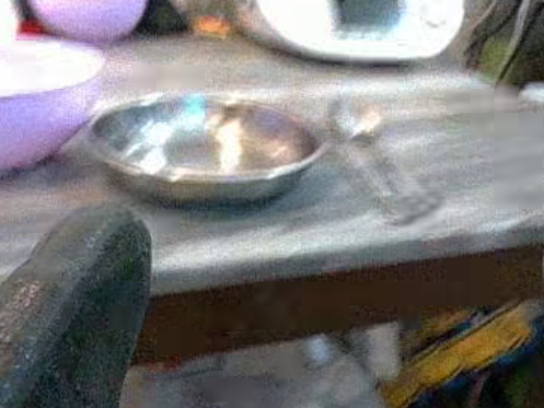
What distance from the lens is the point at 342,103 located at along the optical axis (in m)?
0.535

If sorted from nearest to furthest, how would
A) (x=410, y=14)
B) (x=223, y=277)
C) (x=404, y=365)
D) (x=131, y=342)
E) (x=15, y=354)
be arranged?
(x=15, y=354)
(x=131, y=342)
(x=223, y=277)
(x=410, y=14)
(x=404, y=365)

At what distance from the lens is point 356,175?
44.5cm

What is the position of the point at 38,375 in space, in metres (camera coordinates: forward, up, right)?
(0.063, -0.017, -0.023)

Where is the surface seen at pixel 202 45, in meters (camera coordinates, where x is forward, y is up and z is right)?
(0.789, 0.201, -0.087)

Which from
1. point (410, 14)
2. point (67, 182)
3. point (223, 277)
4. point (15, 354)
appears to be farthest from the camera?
point (410, 14)

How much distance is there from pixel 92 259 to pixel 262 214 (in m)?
0.304

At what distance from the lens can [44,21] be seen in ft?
2.426

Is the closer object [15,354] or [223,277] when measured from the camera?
[15,354]

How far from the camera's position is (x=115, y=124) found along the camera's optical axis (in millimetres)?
429

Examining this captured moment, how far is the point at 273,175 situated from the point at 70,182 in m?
0.134

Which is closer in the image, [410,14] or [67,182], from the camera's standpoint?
[67,182]

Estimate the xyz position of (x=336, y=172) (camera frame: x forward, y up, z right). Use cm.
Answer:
(44.8, 2.3, 4.8)

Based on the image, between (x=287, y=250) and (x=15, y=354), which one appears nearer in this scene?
(x=15, y=354)

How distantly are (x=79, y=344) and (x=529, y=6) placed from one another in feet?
3.323

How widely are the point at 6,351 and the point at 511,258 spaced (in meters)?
0.398

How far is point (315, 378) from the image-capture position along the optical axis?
0.903 m

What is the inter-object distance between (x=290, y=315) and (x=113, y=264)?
0.313 m

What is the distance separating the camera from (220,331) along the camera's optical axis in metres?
0.377

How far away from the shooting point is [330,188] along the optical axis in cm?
42.2

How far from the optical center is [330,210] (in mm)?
395

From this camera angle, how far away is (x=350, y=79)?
70.3 centimetres

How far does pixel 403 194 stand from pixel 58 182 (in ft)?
0.750
